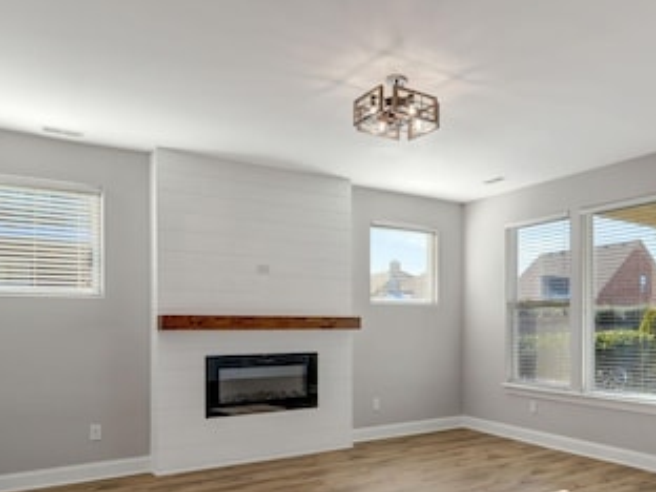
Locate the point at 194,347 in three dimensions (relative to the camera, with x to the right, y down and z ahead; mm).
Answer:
(-1105, 898, 5334)

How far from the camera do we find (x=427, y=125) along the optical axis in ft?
11.8

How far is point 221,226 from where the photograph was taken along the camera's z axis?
18.3 ft

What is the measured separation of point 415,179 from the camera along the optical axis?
603cm

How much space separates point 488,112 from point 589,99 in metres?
0.66

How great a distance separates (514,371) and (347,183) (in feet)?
8.66

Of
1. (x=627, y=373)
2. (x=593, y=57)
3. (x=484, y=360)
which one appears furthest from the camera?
(x=484, y=360)

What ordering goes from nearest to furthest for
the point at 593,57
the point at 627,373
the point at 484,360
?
the point at 593,57, the point at 627,373, the point at 484,360

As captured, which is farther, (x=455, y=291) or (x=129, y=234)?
(x=455, y=291)

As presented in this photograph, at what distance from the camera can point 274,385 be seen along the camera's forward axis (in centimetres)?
563

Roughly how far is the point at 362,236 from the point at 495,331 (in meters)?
1.78

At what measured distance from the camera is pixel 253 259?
569 cm

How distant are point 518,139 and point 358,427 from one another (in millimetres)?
3351

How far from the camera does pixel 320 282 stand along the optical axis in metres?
5.95

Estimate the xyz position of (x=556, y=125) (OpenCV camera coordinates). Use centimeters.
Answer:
(165, -87, 421)

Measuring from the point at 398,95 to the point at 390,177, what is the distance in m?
2.55

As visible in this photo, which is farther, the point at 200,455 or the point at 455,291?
the point at 455,291

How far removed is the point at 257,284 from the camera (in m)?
5.69

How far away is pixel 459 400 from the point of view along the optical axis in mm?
6724

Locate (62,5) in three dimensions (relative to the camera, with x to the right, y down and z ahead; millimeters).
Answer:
(-1151, -1054, 3130)

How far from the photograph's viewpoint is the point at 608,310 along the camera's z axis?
506 cm

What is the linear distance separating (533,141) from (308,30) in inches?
88.7

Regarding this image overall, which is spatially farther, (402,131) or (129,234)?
(129,234)
